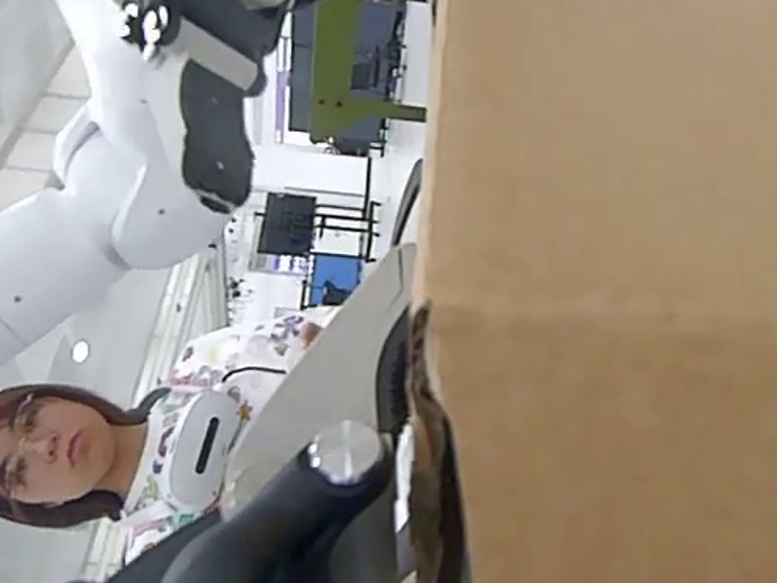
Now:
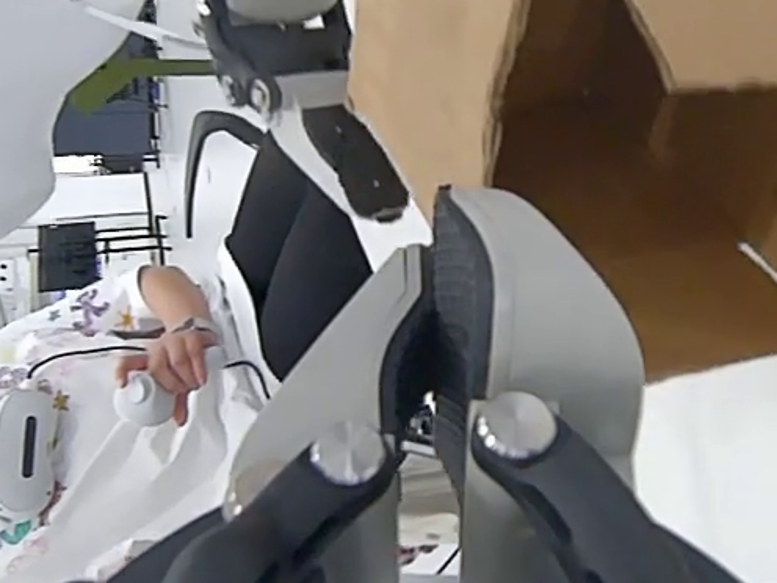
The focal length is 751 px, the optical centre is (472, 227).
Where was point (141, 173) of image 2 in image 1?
[366, 158]
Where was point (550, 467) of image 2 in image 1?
moved
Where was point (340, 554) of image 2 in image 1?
on the gripper
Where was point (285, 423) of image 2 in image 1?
on the gripper
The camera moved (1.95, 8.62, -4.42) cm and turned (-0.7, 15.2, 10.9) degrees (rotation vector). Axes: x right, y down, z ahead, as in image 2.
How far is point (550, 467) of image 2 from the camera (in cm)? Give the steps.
In image 1: it moved, so can't triangulate
Estimated depth ≈ 8.0 cm
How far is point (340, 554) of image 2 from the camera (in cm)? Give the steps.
In image 1: it moves with the camera, so can't triangulate
Estimated depth ≈ 7.7 cm
